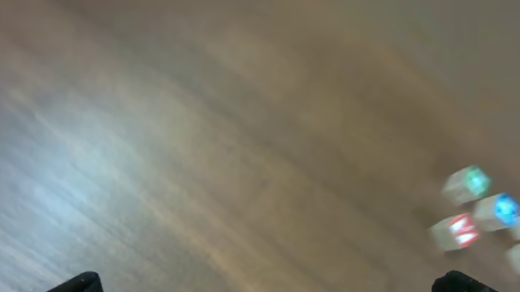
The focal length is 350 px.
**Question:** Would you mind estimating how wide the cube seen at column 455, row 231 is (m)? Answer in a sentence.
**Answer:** To grasp the cube seen at column 455, row 231, the gripper must open about 0.044 meters.

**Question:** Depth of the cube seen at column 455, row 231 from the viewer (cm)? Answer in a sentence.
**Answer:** The cube seen at column 455, row 231 appears at a camera distance of 37.4 centimeters.

